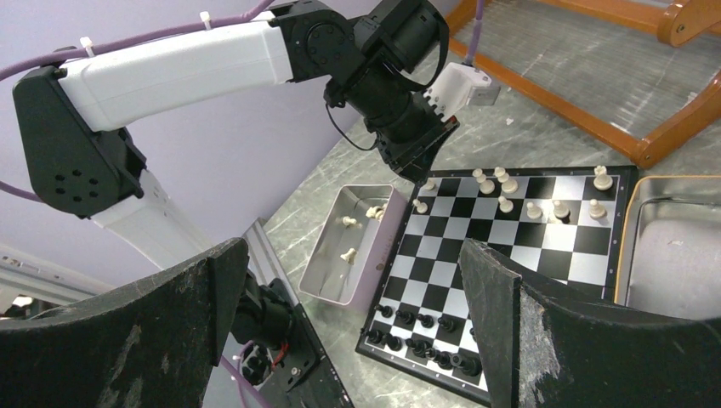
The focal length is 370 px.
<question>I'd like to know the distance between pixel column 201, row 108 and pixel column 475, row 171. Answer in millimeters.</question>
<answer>498 millimeters</answer>
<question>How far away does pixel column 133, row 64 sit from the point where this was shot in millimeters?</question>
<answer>296 millimeters</answer>
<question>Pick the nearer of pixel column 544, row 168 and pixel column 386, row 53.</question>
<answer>Pixel column 386, row 53</answer>
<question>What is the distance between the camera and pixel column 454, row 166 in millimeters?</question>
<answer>570 millimeters</answer>
